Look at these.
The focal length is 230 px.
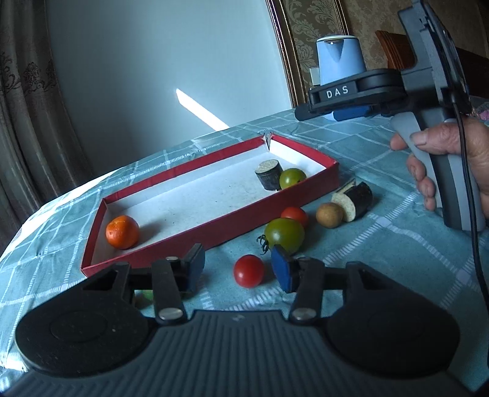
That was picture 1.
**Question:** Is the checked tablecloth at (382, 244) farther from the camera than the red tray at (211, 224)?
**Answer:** No.

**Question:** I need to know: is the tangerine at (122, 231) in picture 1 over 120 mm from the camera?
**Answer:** Yes.

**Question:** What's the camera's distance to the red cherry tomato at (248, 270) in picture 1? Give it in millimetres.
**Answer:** Around 166 mm.

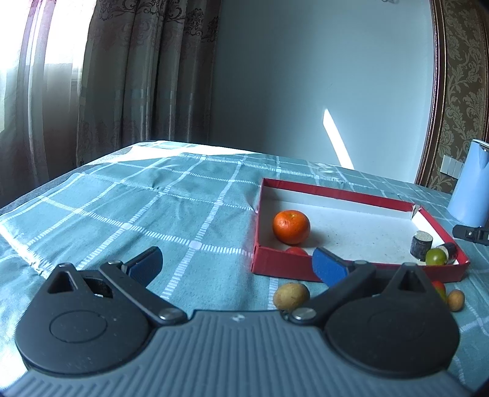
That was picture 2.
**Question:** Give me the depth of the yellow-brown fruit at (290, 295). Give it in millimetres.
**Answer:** Around 161 mm.

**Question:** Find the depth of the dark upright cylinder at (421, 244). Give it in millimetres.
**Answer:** Around 233 mm.

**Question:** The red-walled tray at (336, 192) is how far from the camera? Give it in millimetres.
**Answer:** Around 359 mm.

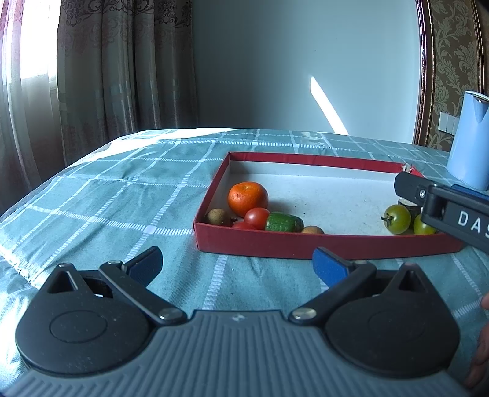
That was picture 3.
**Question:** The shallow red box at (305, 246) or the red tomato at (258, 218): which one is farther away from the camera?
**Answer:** The red tomato.

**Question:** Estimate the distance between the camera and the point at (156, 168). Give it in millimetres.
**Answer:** Around 383 mm.

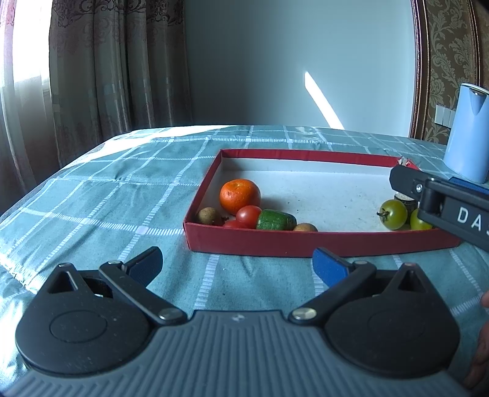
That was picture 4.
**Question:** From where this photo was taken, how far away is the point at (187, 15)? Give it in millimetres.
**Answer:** Around 1006 mm.

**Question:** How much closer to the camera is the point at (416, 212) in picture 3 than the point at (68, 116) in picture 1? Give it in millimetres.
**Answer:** 792 mm.

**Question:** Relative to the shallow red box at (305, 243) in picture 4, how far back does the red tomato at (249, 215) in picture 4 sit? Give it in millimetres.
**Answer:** Around 33 mm.

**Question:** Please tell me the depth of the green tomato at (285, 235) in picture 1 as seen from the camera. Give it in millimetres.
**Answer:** Around 184 mm.

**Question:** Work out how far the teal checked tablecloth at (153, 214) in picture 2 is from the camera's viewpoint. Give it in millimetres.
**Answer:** Around 287 mm.

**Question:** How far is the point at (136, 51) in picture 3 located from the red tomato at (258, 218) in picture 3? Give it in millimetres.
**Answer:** Around 995 mm.

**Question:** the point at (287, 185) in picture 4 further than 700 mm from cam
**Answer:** No.

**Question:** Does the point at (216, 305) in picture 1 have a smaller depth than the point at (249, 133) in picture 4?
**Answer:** Yes.

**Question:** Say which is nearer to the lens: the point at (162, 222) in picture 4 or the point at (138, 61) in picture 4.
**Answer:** The point at (162, 222) in picture 4.

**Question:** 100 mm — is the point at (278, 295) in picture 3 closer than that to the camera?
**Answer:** No.

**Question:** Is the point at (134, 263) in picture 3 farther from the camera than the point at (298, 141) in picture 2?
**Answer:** No.

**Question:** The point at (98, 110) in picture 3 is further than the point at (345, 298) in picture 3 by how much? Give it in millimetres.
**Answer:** Around 664 mm.

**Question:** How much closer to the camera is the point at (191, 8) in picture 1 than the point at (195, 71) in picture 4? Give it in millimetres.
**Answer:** 316 mm.

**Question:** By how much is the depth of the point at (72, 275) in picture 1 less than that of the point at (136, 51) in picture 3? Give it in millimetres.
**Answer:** 571 mm.

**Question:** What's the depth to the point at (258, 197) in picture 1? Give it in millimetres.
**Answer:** Around 291 mm.

